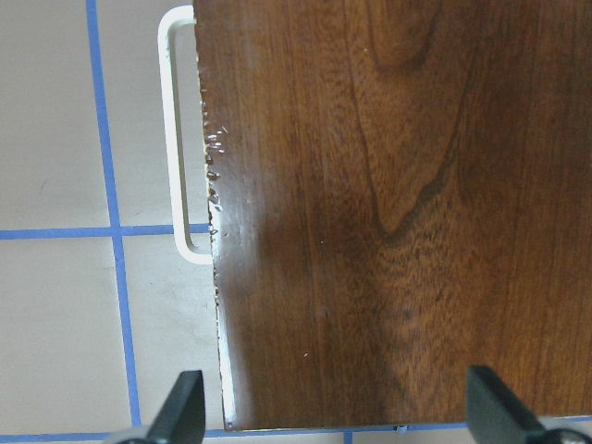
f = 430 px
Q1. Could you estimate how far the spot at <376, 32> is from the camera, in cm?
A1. 21.5 cm

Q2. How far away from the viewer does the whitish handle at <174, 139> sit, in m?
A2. 0.279 m

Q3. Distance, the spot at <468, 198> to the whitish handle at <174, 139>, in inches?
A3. 7.2 in

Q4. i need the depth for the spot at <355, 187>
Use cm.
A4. 22.9 cm

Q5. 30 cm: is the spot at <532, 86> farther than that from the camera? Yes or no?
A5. No

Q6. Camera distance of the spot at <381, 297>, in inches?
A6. 9.5 in

